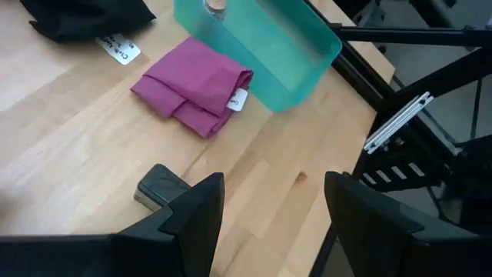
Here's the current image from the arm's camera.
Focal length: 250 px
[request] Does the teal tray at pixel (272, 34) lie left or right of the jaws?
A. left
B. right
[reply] B
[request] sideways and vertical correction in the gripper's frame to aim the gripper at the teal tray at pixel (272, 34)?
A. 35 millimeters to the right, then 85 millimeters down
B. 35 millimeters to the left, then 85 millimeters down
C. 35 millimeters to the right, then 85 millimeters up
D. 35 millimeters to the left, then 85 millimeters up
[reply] C
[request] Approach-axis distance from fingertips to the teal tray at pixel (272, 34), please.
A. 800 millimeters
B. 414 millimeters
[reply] B
